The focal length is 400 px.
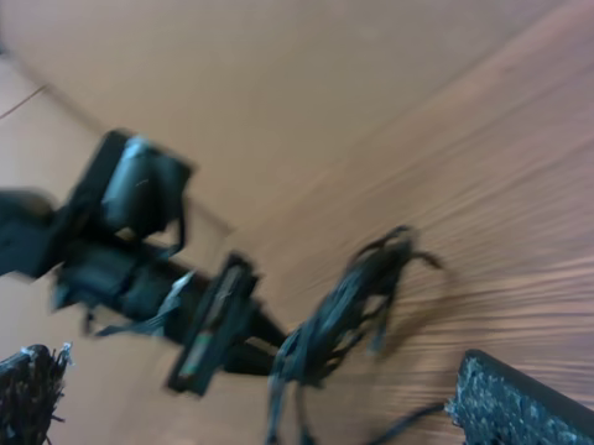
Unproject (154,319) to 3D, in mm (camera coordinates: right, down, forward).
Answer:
(-98, 67, 269)

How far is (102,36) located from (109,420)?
844 mm

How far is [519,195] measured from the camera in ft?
1.164

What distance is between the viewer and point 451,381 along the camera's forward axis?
29.1cm

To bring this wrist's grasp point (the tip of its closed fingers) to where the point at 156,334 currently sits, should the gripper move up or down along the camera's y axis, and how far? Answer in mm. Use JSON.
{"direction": "down", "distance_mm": 43}

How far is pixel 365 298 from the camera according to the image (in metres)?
0.277

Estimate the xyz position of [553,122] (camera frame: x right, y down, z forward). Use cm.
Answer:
(22.9, -9.0, 37.8)

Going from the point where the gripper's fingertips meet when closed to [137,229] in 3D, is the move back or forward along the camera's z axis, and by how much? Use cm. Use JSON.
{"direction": "forward", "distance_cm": 18.0}

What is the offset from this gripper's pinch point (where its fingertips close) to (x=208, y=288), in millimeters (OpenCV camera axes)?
(-54, 12, 184)

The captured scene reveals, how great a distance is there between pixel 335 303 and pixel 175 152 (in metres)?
0.825

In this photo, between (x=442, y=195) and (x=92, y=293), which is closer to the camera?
(x=92, y=293)

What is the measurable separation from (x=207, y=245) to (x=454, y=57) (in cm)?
80.5

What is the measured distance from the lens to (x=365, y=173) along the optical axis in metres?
0.644

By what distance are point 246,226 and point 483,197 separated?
0.719m

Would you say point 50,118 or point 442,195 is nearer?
point 442,195

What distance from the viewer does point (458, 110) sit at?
1.750 feet

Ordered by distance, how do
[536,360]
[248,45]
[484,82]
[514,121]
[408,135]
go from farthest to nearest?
[248,45], [408,135], [484,82], [514,121], [536,360]

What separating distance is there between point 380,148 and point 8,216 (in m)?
0.540

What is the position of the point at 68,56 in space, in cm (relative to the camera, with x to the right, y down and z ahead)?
(-52.4, -38.3, 87.4)

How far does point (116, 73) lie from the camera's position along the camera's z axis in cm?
85.5

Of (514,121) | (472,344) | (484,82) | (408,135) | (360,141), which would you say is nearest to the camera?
(472,344)

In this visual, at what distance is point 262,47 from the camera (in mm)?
677

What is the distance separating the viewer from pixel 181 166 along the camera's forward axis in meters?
0.281

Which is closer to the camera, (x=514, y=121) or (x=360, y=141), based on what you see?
(x=514, y=121)

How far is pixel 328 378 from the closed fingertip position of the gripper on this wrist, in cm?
32.6

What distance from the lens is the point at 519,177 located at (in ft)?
1.210

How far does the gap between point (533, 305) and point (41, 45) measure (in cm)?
107.4
